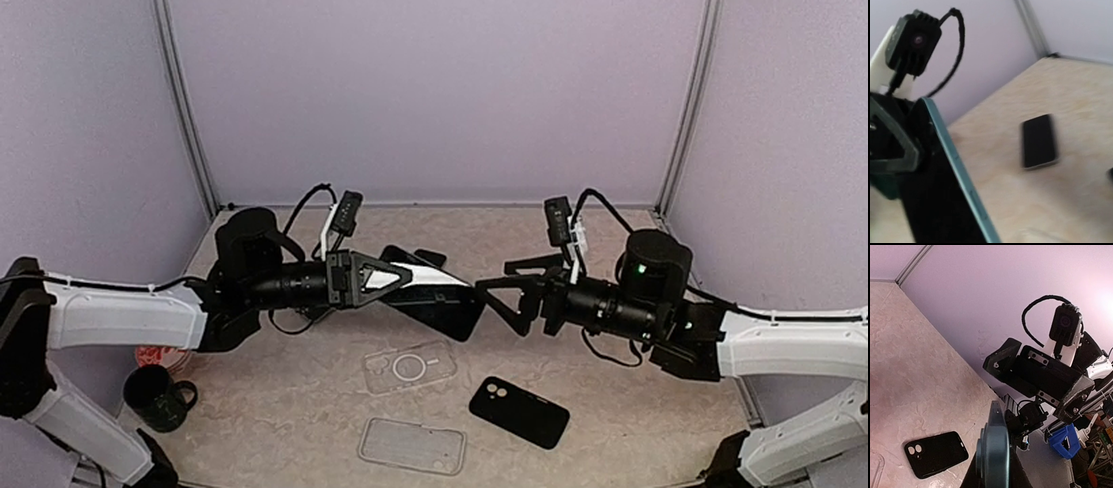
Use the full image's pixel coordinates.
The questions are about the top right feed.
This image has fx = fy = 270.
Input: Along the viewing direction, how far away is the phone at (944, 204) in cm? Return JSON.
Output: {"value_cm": 15.1}
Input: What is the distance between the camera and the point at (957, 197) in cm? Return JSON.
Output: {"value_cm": 14.2}
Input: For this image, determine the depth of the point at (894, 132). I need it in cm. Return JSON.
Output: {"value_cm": 18.8}
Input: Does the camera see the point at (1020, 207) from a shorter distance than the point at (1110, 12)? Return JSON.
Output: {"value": true}
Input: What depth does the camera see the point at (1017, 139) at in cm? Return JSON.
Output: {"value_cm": 58.6}
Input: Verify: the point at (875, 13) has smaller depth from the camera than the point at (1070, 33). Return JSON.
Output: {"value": true}
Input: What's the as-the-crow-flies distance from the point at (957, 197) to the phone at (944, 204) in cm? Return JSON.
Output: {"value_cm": 1.4}
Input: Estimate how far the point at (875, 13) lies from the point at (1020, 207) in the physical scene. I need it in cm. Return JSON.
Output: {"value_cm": 57.3}
